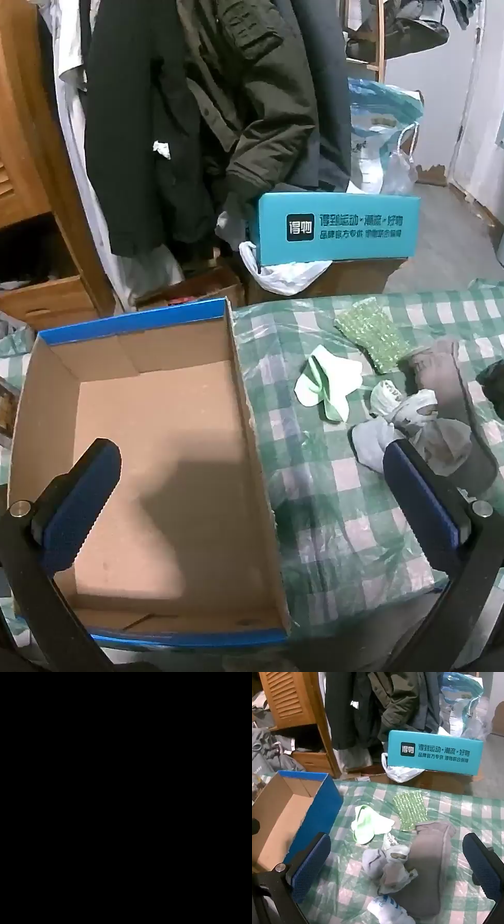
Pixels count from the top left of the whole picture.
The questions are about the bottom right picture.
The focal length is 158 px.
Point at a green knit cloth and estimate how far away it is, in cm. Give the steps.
Pixel: (410, 807)
Opposite edges: (397, 813), (425, 806)
Size in the image = √((425 − 397)² + (813 − 806)²) = 29 px
True size ≈ 7.2 cm
Depth = focal length × true size ÷ size in the image = 158 × 7.2 ÷ 29 = 39.2 cm
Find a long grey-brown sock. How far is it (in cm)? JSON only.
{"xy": [429, 870], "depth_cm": 27.5}
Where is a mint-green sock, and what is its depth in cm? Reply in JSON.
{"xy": [369, 823], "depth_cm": 35.7}
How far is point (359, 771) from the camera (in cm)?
91.2
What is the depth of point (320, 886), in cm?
26.9
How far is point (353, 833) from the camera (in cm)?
35.7
